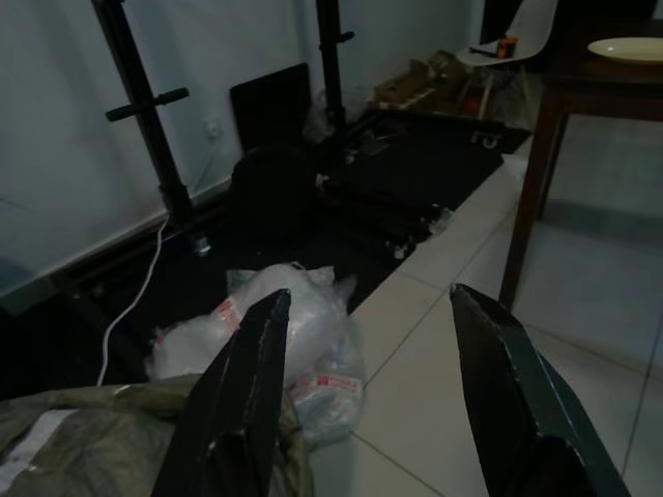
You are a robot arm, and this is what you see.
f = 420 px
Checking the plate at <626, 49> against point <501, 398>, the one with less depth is point <501, 398>.
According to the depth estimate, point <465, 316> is 10.4 centimeters from the camera.
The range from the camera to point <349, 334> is 120.1 centimeters.
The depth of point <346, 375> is 105.1 centimeters.
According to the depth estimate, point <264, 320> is 9.3 centimeters from the camera.
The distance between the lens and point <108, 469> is 51.4 centimeters.
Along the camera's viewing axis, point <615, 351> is 104.3 centimeters out.
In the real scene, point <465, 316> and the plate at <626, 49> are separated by 104.8 centimeters, point to point.
